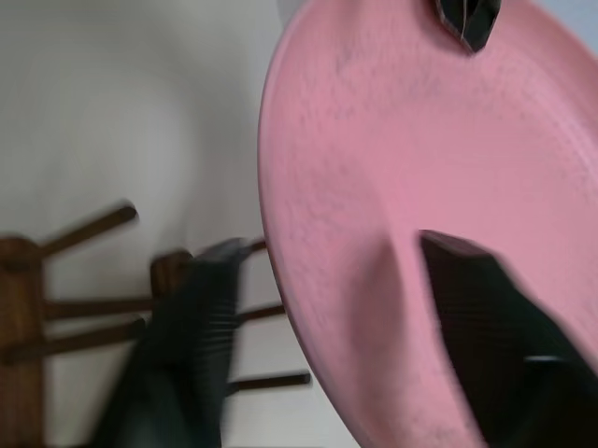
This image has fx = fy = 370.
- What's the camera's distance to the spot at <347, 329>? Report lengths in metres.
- It's roughly 0.099 m from the lens.
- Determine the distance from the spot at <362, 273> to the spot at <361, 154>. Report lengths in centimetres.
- 4.4 cm or so.
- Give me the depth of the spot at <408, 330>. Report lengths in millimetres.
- The camera is 109 mm from the spot at <408, 330>.
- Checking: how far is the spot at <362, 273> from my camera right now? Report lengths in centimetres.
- That's 11.0 cm.
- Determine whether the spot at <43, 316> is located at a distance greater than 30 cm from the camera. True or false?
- False
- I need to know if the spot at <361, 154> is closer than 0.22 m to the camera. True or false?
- True
